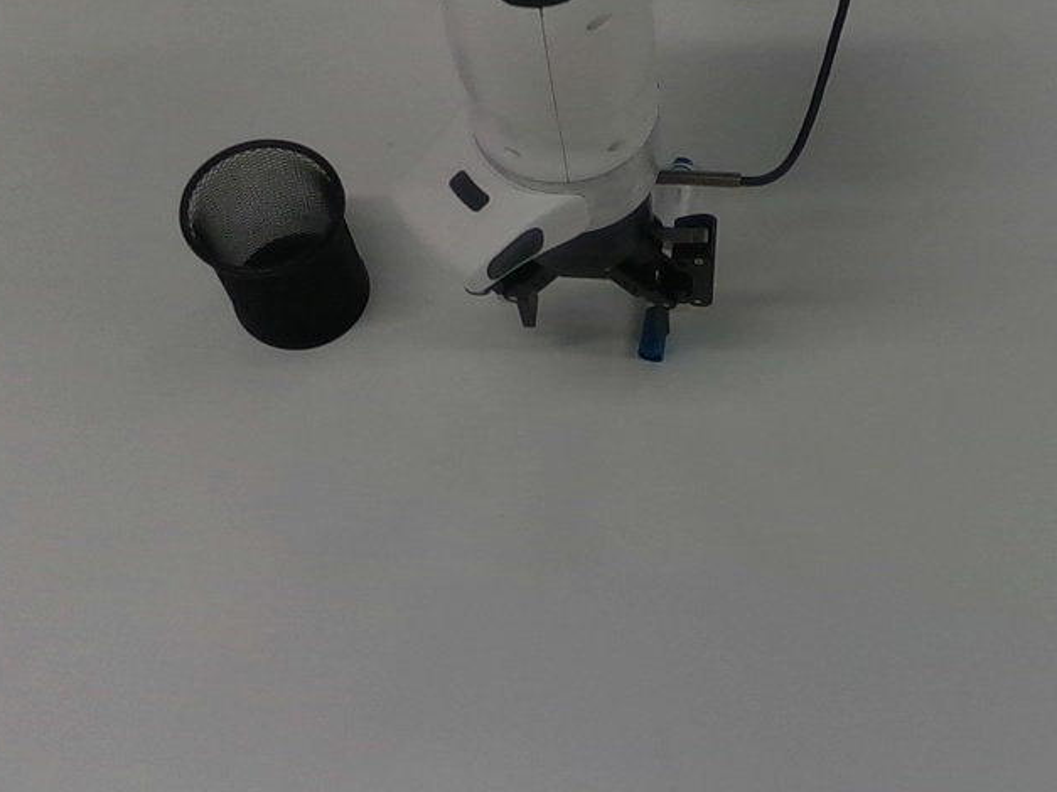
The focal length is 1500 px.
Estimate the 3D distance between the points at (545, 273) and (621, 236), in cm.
7.4
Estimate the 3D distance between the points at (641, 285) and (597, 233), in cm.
9.1
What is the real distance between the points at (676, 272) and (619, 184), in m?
0.163
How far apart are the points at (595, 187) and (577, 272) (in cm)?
9.2
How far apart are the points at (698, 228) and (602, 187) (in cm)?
12.6
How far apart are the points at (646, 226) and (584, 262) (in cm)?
3.8
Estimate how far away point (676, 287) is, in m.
0.843
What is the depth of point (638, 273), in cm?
83.3
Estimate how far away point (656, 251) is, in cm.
79.6
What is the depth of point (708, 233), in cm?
80.1
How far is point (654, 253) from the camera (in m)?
0.796
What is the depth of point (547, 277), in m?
0.814
